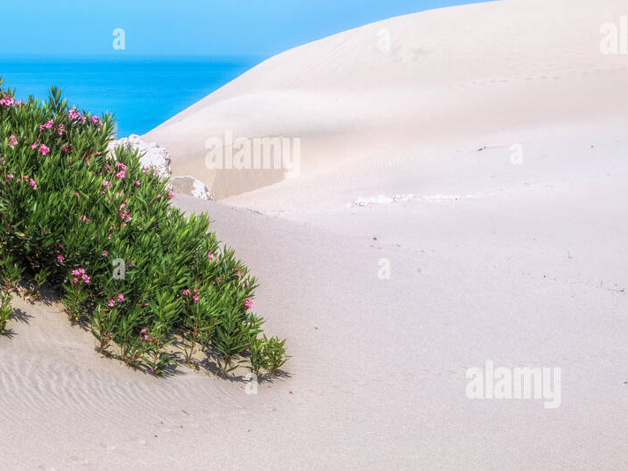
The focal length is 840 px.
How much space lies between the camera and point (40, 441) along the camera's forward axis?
16.6 ft

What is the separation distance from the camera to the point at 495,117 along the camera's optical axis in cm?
2918

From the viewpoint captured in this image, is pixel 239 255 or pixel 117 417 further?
pixel 239 255

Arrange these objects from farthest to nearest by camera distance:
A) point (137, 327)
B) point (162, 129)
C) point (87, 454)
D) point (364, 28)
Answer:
point (364, 28)
point (162, 129)
point (137, 327)
point (87, 454)

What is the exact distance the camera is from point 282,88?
134 feet

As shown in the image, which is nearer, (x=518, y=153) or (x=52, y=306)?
(x=52, y=306)

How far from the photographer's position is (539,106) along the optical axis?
96.7 feet

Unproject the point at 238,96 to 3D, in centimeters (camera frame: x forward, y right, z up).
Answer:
(3874, -352, 650)

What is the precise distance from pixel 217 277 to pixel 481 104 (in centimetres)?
2497

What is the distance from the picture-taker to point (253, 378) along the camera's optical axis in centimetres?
676

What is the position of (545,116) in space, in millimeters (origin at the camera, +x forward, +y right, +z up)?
(28395, 7701, 4002)

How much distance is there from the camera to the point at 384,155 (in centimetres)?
2613

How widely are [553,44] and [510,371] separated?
1239 inches

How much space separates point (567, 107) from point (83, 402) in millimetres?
25877

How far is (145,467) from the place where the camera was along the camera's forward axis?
5.05m

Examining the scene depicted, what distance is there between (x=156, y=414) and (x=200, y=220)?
220 centimetres

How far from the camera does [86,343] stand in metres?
6.38

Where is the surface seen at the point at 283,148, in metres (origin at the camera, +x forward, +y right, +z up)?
(28.31, -1.03, 2.98)

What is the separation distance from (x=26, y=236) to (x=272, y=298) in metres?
3.01

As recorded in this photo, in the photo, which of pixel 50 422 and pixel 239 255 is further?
pixel 239 255

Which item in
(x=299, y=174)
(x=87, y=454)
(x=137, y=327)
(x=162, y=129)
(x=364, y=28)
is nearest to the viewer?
(x=87, y=454)

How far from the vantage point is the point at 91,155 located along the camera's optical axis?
763cm

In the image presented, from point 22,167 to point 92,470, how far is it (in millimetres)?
2599
